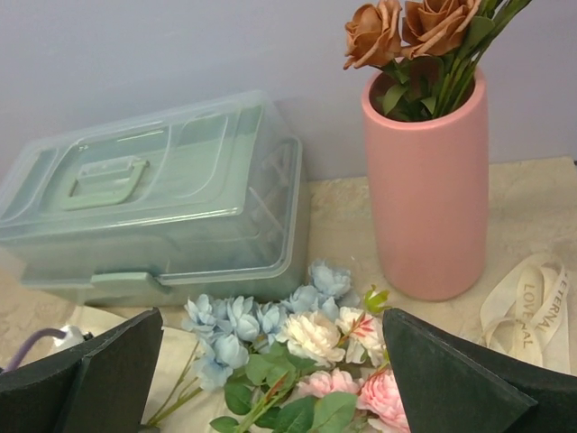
**Question:** If the aim is to nudge the blooms at (250, 320) so it ends up further from the vase at (427, 180), should the gripper contact the blooms at (250, 320) on its left or right side from the camera's perspective?
**Answer:** right

**Question:** To push the blooms at (250, 320) away from the vase at (427, 180), should I put my hand on the right or left side of the blooms at (250, 320), as seen from the camera?
**Answer:** right

**Question:** With only the camera's flash as light, would the vase at (427, 180) receive less flash light than the blooms at (250, 320)?
**Answer:** no

